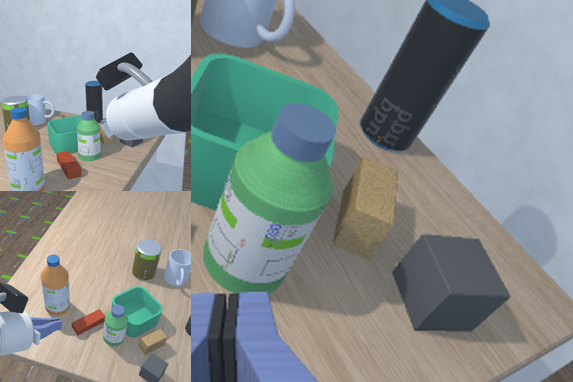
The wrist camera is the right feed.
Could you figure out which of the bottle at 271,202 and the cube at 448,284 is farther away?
the cube

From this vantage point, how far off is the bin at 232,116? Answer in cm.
39.9 cm

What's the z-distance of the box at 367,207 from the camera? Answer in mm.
340 mm

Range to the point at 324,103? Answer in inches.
15.2 in

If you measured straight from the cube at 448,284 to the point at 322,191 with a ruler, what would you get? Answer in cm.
10.4 cm

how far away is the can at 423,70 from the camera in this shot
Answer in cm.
42.1 cm

